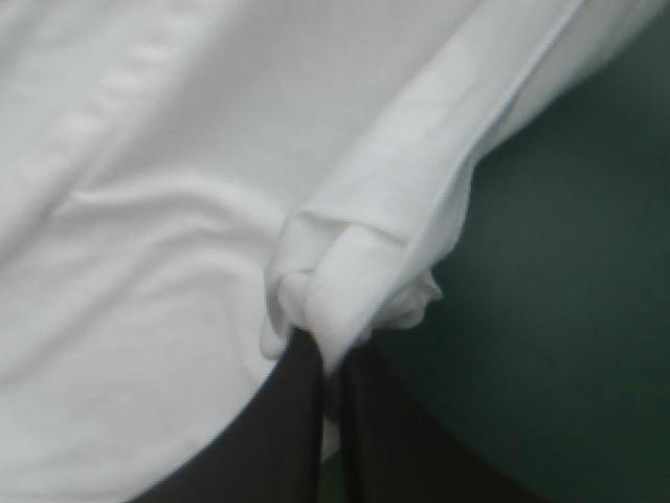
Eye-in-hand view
how far apart the spot at pixel 511,217 and the spot at pixel 18,39
1. 0.53 m
2. 0.29 m
2.
Find the distance between the spot at pixel 482,308 and the spot at pixel 131,26.
1. 0.06 m
2. 0.16 m
3. 0.24 m
4. 0.10 m
3.
What distance separates the spot at pixel 144,144 from the camera?
1. 0.20 m
2. 0.41 m
3. 0.58 m
4. 0.28 m
4.
